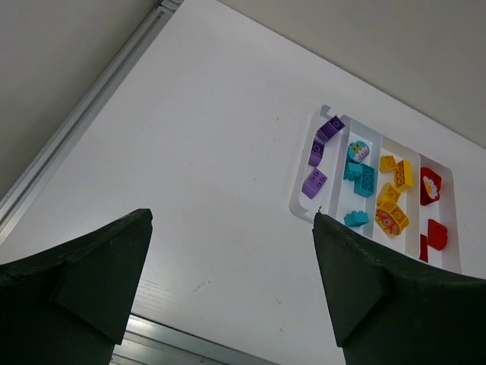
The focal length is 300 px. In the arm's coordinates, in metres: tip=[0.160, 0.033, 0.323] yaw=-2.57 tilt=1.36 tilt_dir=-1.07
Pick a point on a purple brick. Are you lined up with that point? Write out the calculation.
Purple brick: at (316, 180)
Going straight down, the gripper lands at: (160, 293)
Gap right in the image ~ 0.258 m
Gap up in the image ~ 0.214 m
Image right, in the arm's axes = (cos(yaw), sin(yaw)) = (cos(-2.57), sin(-2.57)) = (-0.841, -0.541)
Image up, in the arm's axes = (-sin(yaw), cos(yaw)) = (0.541, -0.841)
Move = gap right * image right + gap up * image up = 0.258 * (-0.841, -0.541) + 0.214 * (0.541, -0.841) = (-0.101, -0.320) m
New position = tip + move = (0.160, 0.033) + (-0.101, -0.320) = (0.059, -0.287) m
Distance to move = sqrt((-0.101)**2 + (-0.320)**2) = 0.336 m
Lined up (within 0.02 m)? 0.336 >= 0.02, so no
